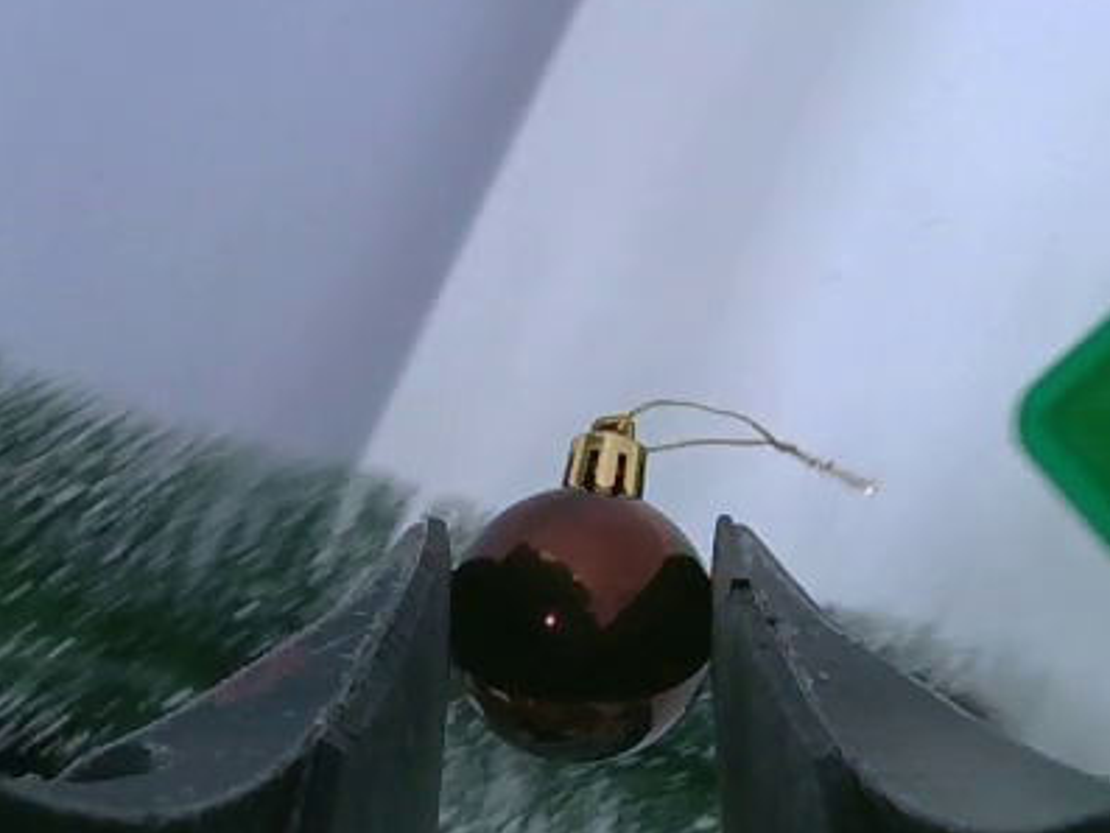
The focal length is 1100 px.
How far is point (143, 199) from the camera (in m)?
0.71
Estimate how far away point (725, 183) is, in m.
0.62
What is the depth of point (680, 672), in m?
0.14
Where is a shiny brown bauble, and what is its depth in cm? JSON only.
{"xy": [577, 591], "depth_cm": 13.5}
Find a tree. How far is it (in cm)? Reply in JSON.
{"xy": [74, 563], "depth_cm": 25.4}
